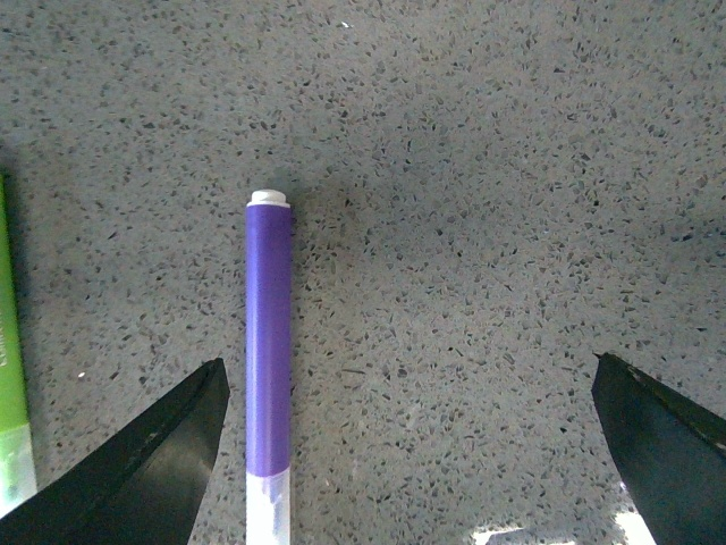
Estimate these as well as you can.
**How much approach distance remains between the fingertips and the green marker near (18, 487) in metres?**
about 0.025 m

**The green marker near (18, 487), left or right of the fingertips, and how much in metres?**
left 0.132 m

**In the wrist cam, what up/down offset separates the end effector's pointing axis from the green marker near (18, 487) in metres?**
down 0.076 m

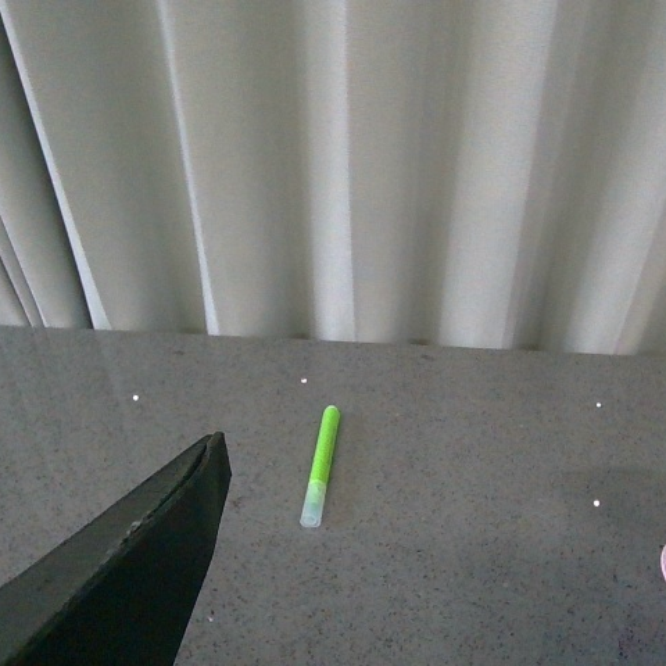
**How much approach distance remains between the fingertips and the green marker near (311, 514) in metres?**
about 0.229 m

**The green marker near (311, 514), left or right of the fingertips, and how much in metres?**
left 0.075 m

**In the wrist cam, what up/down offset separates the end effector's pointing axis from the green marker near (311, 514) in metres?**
down 0.264 m

